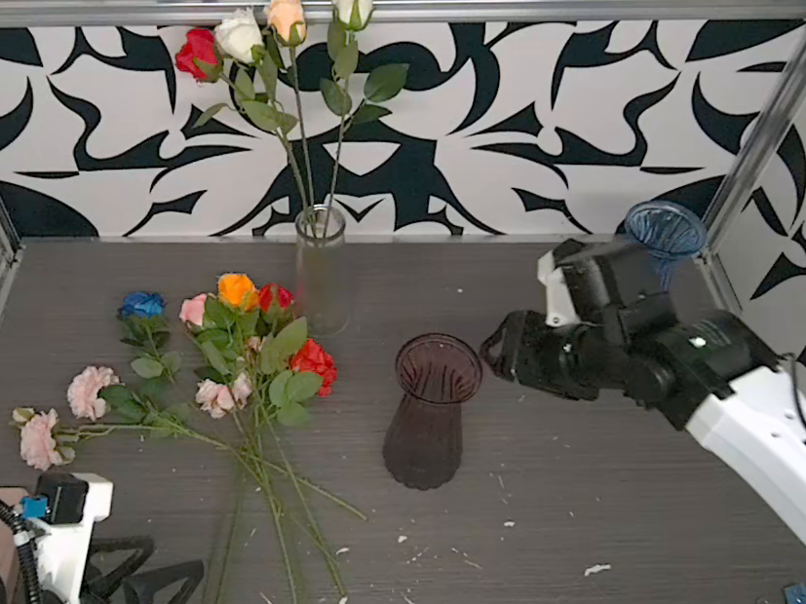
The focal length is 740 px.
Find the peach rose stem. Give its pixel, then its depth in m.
(287, 16), 0.884 m
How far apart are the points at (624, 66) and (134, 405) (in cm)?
83.2
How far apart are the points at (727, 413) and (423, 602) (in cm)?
48.5
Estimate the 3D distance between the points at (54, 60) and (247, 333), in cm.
47.1
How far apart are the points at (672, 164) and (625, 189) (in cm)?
8.0
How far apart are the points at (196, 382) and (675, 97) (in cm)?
81.4
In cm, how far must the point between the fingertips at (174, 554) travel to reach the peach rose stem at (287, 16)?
62.3
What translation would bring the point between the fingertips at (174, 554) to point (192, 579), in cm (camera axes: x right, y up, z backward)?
2.1, -0.9, 3.3
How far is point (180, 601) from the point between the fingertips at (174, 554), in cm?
5.2
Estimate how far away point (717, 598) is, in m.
0.866
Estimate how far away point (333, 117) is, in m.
0.954
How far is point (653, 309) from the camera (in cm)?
57.9
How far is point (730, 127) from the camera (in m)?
1.129
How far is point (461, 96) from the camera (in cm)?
108.1
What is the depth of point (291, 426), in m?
1.008
